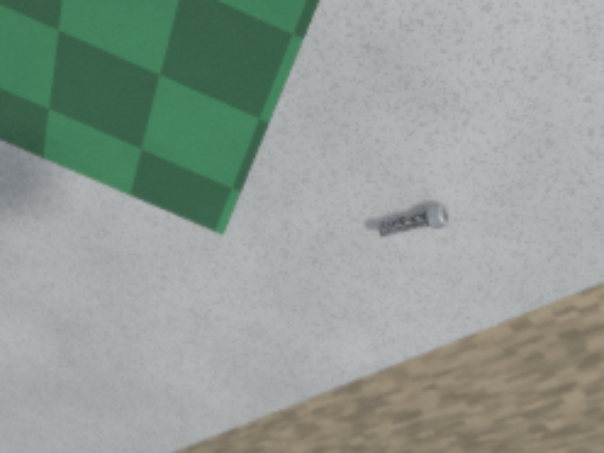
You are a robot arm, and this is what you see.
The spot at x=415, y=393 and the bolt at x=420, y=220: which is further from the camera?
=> spot at x=415, y=393
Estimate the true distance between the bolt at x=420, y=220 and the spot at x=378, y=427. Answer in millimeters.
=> 1427
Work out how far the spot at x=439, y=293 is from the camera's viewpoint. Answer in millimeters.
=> 290
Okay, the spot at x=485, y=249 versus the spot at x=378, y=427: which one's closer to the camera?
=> spot at x=485, y=249
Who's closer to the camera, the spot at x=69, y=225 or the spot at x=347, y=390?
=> spot at x=69, y=225
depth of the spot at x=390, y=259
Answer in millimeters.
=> 284
